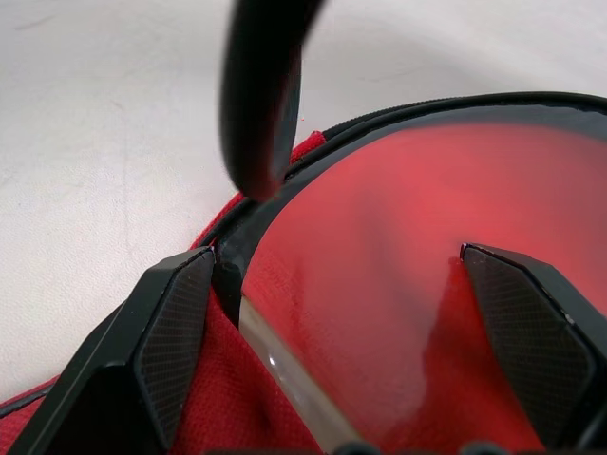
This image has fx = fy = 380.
Which is the more distant of point (395, 427) and the table tennis paddle at (399, 256)?
Answer: the table tennis paddle at (399, 256)
Would point (400, 283) be farther from the viewpoint than point (572, 371)?
Answer: yes
How far is point (572, 371) away from point (484, 301)? I need it in m.
Answer: about 0.028m
Range to point (484, 301)? I need it in m.
Answer: about 0.091m
